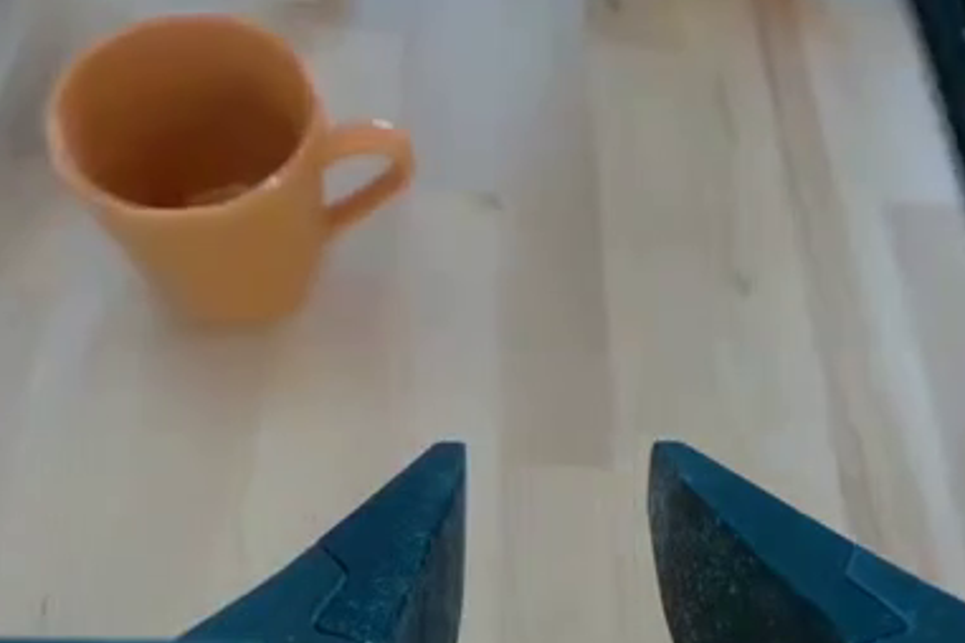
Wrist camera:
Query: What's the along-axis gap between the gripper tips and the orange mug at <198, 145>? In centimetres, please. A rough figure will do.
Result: approximately 24 centimetres
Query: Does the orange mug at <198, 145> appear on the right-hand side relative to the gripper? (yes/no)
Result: no
